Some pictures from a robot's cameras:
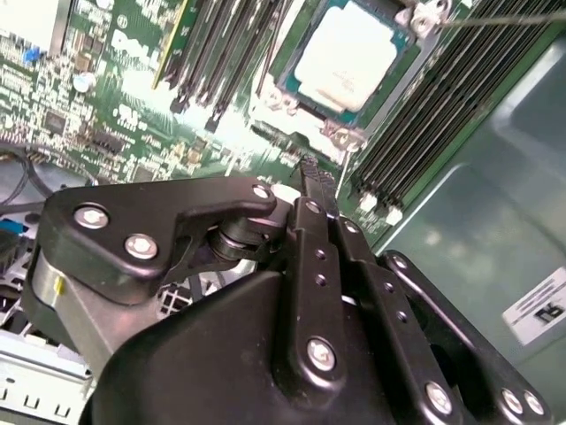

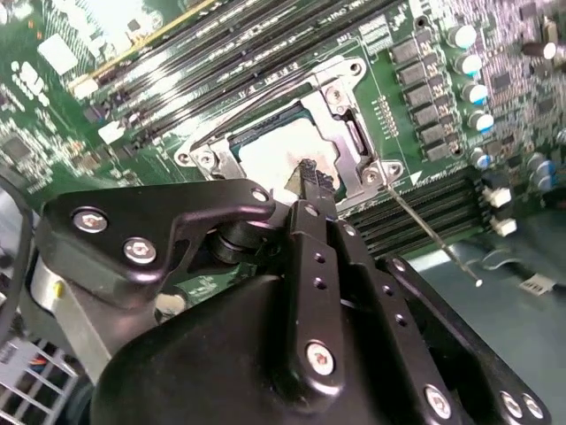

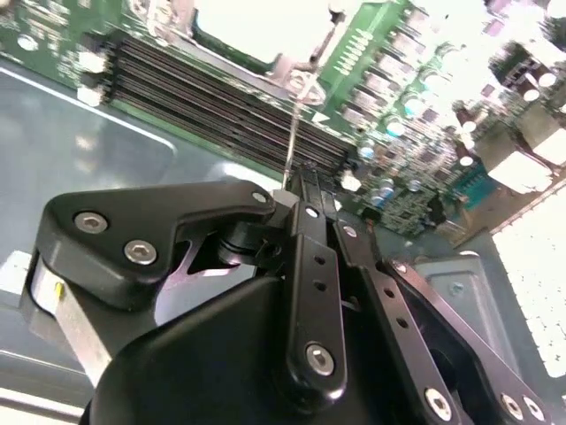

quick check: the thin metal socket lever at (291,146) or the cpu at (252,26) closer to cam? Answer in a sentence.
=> The closer one is the cpu.
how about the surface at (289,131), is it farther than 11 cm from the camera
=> yes
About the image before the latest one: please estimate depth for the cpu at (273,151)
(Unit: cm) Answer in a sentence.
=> That's 16.9 cm.
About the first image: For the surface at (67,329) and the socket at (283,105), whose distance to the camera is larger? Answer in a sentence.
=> The socket at (283,105) is the farther one.
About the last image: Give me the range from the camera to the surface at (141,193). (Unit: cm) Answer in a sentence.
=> The surface at (141,193) sits about 8.7 cm away.
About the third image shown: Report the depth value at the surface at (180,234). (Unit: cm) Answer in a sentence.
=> The depth is 8.8 cm.
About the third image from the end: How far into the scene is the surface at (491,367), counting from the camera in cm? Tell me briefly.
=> Estimated at 8.8 cm.
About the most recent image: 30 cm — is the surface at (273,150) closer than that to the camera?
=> yes
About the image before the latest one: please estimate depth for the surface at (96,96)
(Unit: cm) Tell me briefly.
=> 15.0 cm, roughly.
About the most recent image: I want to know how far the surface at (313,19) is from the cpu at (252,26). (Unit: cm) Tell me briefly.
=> Looks like 2.7 cm.
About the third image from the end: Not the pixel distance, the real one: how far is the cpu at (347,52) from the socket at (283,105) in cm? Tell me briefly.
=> roughly 4.3 cm
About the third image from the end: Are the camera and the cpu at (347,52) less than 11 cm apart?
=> no
